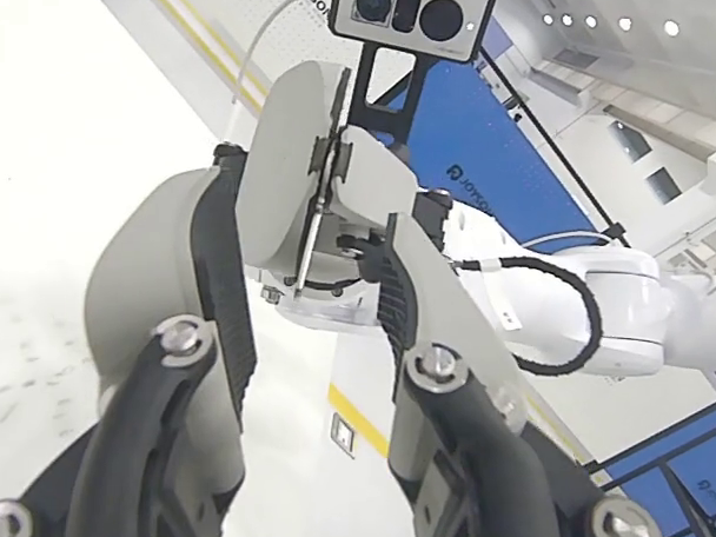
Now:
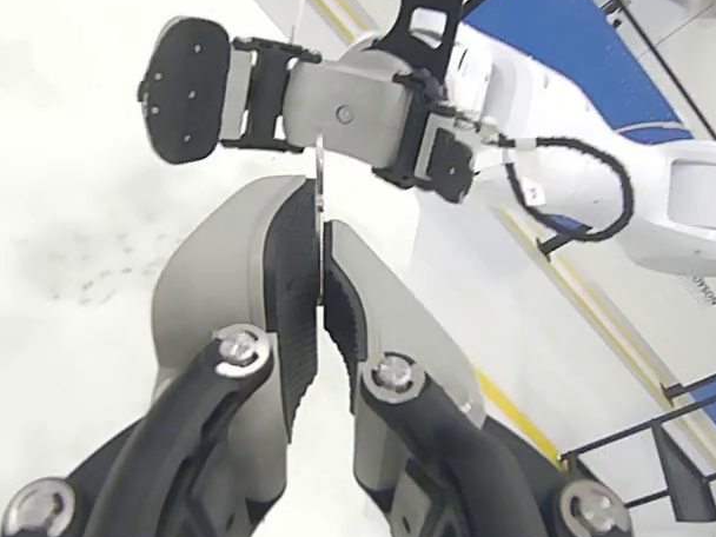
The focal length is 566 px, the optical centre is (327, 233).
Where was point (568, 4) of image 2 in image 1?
[473, 98]
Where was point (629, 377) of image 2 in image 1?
hidden
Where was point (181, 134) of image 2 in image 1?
moved
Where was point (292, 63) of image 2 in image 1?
moved
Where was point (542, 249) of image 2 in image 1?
hidden
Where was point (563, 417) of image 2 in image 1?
hidden
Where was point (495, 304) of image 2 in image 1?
hidden
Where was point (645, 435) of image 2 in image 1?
hidden
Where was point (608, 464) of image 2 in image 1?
out of view
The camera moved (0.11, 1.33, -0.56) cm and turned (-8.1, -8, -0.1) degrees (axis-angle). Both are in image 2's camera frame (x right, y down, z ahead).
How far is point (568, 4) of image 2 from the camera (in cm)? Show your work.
In image 1: (473, 98)
Lens distortion: small
Corrected for the turn = (473, 98) rotated by (8.1, 8, 0.1) degrees = (571, 1)
Parallax in x = 571 - 568 = 3 px, too small to triangulate
Estimated depth: about 303.9 cm
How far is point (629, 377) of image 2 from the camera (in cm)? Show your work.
In image 1: hidden, so can't triangulate
Estimated depth: about 412.9 cm
